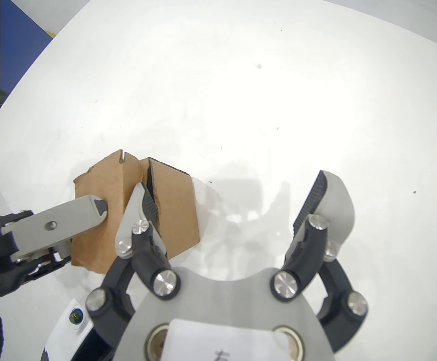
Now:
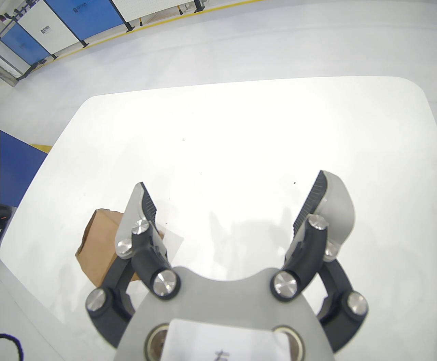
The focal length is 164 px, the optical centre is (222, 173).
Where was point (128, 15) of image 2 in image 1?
out of view
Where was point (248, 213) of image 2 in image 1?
hidden
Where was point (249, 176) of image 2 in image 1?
[359, 157]
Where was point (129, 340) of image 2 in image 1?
on the gripper
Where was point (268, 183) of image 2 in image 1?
[385, 179]
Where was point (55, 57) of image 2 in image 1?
out of view
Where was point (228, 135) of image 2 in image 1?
[340, 84]
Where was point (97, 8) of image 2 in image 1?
out of view
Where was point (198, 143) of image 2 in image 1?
[287, 78]
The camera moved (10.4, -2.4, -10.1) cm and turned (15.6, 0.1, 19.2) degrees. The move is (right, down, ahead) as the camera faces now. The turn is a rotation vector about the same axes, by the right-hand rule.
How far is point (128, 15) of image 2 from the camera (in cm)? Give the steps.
Match in image 1: out of view, so can't triangulate
Estimated depth ≈ 265.5 cm
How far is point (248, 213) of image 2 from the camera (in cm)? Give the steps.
Match in image 1: hidden, so can't triangulate
Estimated depth ≈ 26.6 cm
